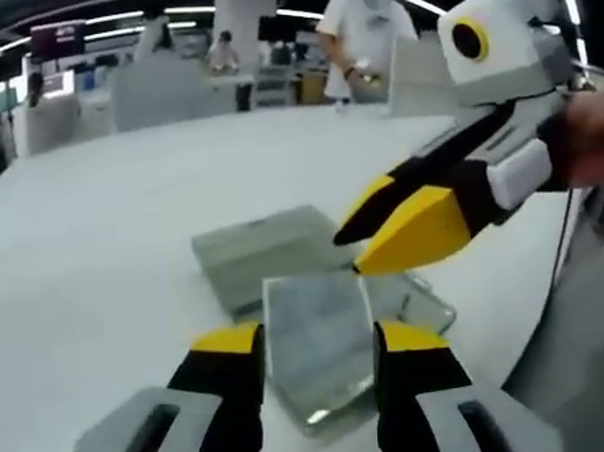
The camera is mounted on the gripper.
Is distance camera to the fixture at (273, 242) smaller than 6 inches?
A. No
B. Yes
A. No
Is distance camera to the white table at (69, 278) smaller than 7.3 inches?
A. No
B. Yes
A. No
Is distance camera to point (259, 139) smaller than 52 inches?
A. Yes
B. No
A. Yes
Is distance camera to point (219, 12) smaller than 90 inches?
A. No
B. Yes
A. No
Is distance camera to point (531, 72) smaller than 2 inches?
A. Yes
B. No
B. No
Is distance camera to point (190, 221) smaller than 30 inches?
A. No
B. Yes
B. Yes
